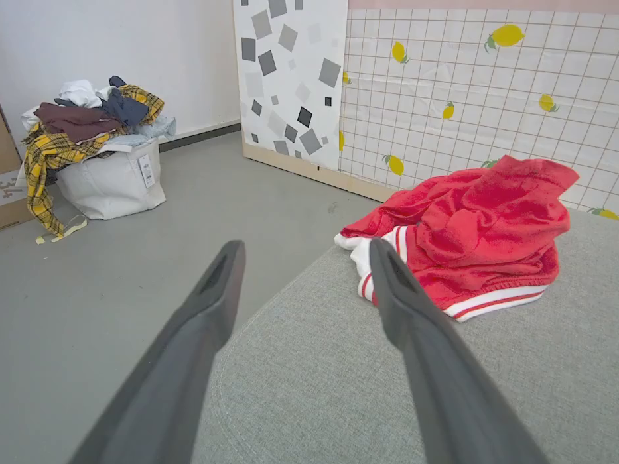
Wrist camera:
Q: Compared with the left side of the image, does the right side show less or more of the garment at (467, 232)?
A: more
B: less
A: A
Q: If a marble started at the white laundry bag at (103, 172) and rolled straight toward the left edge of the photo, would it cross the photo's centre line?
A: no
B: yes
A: A
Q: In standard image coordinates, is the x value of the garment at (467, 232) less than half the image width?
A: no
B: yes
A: A
